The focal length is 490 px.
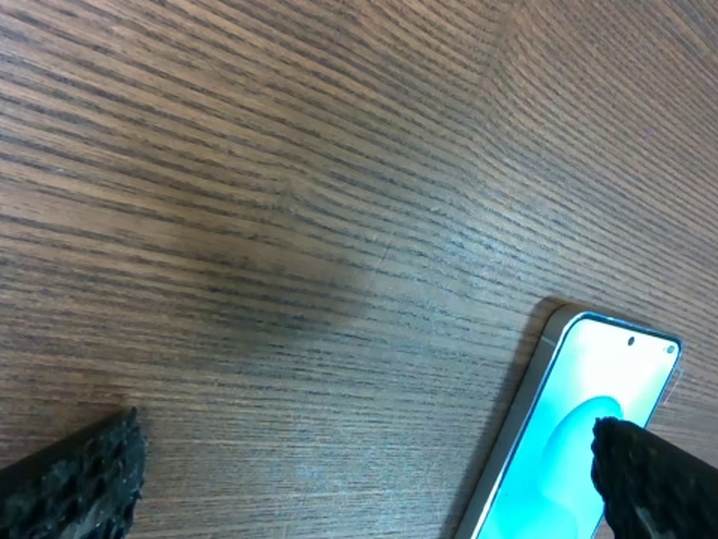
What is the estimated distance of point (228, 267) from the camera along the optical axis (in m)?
0.098

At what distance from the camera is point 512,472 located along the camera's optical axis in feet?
0.493

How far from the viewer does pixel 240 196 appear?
0.095 metres

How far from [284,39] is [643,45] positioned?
10.4 centimetres

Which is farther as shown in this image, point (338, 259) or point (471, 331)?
point (471, 331)

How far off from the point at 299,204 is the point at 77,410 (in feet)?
0.191

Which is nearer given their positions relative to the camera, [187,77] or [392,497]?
[187,77]

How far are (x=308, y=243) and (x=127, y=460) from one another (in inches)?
2.15

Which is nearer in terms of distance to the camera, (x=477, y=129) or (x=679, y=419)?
(x=477, y=129)

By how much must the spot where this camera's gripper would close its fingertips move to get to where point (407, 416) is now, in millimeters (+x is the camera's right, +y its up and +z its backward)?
(11, -6, -37)

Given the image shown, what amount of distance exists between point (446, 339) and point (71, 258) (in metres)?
0.089

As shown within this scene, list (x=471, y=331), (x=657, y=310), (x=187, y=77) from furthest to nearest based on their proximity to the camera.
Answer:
(x=657, y=310) > (x=471, y=331) > (x=187, y=77)

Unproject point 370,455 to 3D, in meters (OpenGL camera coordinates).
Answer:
(0.003, -0.050, -0.130)

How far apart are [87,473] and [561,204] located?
4.99 inches

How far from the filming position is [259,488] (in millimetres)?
118

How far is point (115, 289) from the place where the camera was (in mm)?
90

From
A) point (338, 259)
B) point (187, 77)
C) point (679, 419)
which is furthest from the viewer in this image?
point (679, 419)

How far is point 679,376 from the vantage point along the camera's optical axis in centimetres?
19.6

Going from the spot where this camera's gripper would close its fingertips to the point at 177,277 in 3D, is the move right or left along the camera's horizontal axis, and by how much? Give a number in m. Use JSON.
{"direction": "left", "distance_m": 0.037}

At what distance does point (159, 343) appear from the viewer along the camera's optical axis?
3.80 inches

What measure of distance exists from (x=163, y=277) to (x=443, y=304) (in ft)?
0.223

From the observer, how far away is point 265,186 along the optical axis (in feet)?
0.317

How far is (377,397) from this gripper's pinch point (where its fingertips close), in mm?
30

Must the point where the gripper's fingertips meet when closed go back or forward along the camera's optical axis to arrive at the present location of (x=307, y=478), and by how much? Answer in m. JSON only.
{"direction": "forward", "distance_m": 0.028}

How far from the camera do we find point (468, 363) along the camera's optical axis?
13.7 cm

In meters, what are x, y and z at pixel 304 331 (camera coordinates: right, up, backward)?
(-0.012, -0.014, -0.110)

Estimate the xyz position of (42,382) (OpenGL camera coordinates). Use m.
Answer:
(-0.057, -0.020, -0.089)
